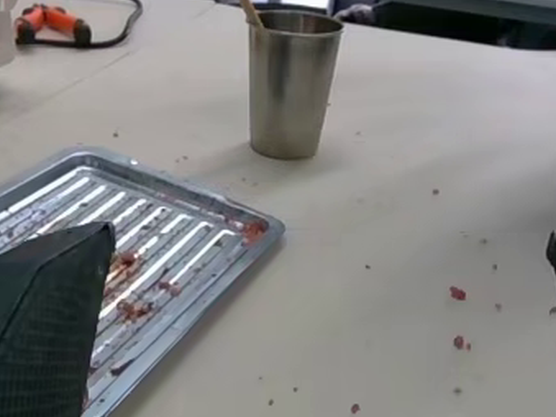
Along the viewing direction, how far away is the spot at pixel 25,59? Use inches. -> It's 23.1 inches away.
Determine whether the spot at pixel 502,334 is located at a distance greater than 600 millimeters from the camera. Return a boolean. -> False
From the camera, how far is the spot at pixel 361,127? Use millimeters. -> 492 millimeters.
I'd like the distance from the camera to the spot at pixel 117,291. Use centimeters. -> Somewhere near 28.5 centimeters.
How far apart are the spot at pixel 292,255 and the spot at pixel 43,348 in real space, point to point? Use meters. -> Approximately 0.250 meters.
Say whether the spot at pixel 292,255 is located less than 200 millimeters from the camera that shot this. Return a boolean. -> False
